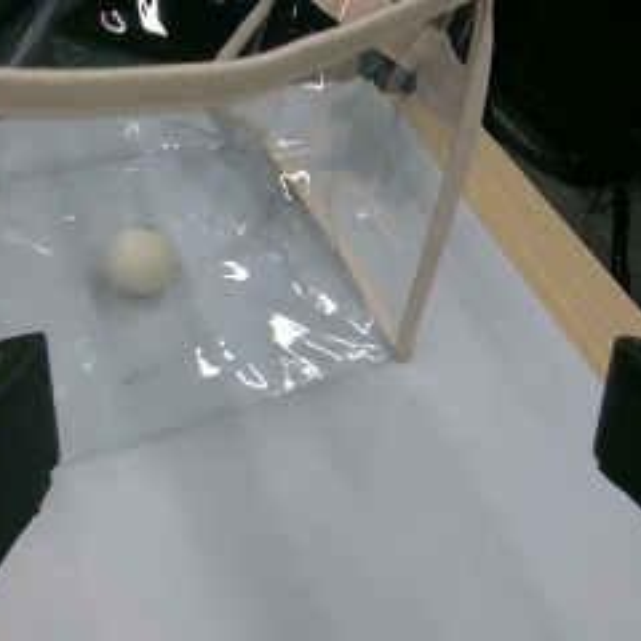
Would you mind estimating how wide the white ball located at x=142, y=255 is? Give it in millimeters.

37mm.

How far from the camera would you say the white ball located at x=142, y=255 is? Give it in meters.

0.326m.

